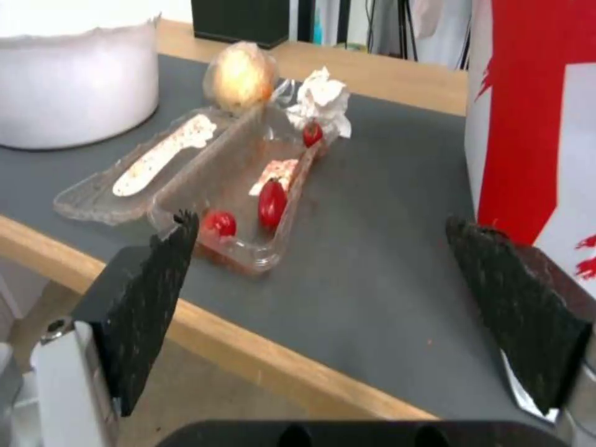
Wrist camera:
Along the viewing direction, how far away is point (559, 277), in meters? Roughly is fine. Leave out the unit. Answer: 0.08
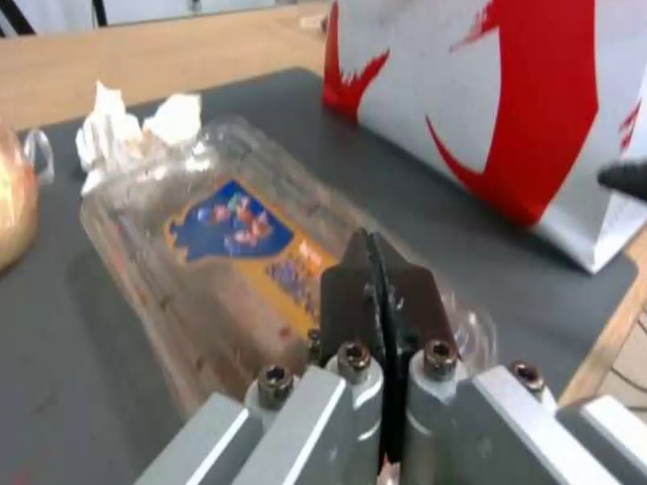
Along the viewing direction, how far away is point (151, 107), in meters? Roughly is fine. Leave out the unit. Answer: 0.38
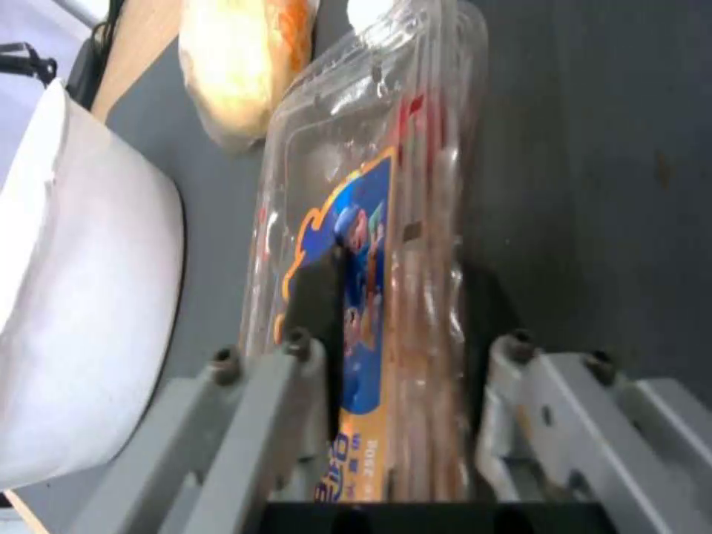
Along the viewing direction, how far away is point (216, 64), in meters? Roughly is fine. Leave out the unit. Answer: 0.20
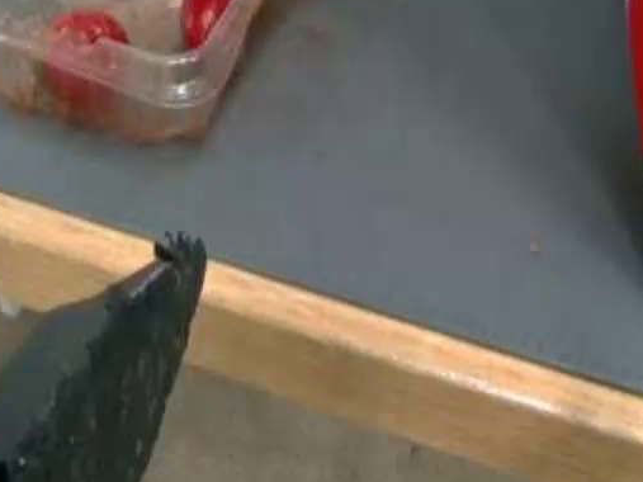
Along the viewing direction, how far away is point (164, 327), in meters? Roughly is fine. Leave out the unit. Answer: 0.12
